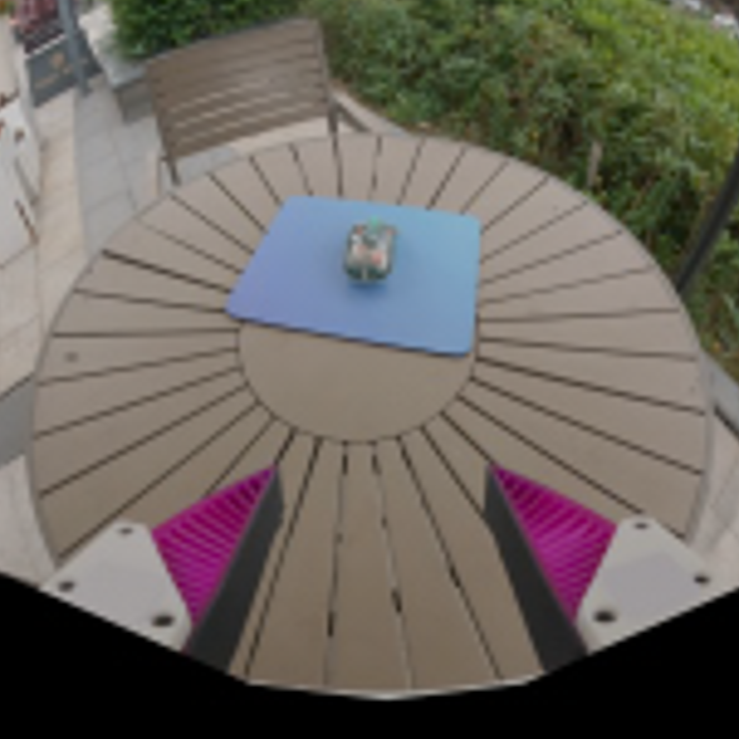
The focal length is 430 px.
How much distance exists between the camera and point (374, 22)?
182.7 cm

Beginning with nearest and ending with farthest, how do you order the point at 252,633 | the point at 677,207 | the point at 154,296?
1. the point at 252,633
2. the point at 154,296
3. the point at 677,207

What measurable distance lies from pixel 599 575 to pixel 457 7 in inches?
106.04

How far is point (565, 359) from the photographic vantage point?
15.94 inches

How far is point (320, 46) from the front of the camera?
88.3cm

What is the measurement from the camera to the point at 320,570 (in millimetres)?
314

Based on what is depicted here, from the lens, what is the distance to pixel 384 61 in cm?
199.1

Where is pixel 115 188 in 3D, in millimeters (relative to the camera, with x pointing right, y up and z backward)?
(-1413, 931, -1883)

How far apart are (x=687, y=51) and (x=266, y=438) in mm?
2522

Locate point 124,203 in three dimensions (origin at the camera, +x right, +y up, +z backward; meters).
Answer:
(-1.261, 0.796, -1.797)

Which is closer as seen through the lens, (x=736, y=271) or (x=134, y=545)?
(x=134, y=545)

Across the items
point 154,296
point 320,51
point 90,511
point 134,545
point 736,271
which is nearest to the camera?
point 134,545

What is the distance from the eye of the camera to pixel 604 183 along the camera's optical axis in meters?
1.433

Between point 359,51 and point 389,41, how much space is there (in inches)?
10.19

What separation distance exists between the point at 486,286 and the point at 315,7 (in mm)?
2824

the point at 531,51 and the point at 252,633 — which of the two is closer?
the point at 252,633

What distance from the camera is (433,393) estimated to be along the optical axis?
1.290ft

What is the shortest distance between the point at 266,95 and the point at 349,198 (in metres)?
0.642

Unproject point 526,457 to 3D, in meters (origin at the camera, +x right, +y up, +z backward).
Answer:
(0.136, -0.081, -0.355)

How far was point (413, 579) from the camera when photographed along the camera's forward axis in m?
0.308

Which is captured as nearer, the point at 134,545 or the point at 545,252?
the point at 134,545

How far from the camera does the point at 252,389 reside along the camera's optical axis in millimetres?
400

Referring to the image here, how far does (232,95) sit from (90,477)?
966mm
